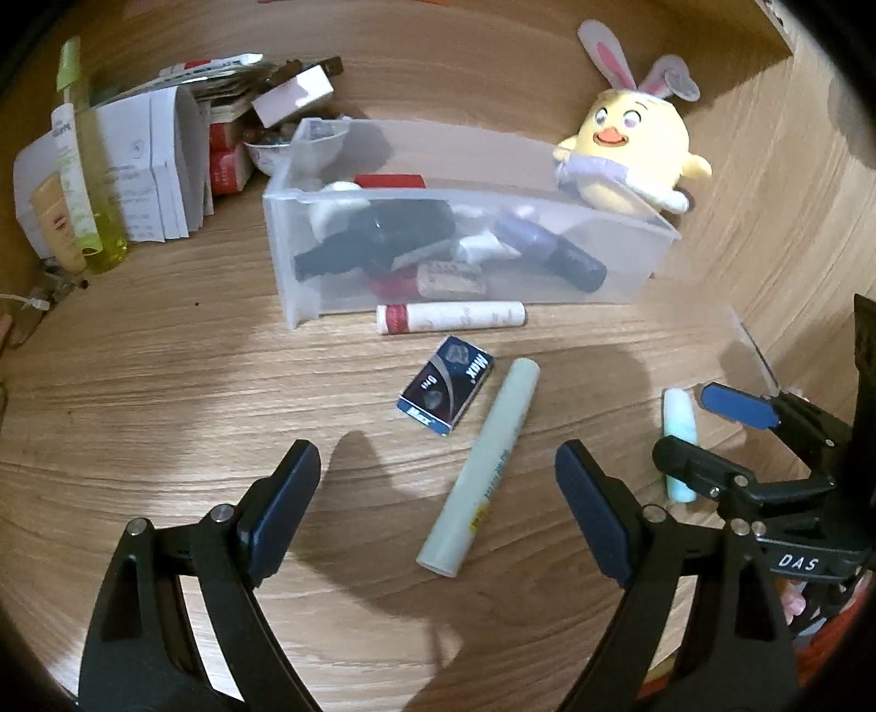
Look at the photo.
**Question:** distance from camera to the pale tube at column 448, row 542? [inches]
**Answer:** 4.1in

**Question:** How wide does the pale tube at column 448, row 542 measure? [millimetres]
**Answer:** 15mm

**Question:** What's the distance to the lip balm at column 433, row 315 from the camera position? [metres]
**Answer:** 0.176m

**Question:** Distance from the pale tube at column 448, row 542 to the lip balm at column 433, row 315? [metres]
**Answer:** 0.112m

